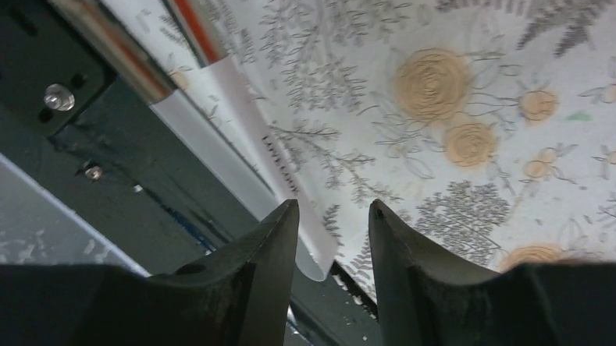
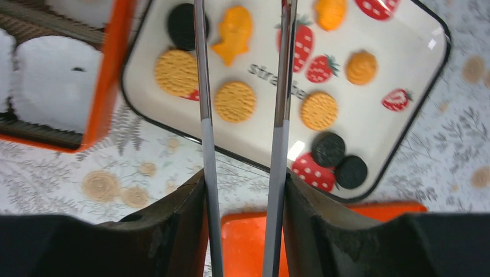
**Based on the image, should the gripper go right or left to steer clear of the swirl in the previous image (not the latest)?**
left

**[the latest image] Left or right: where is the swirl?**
right

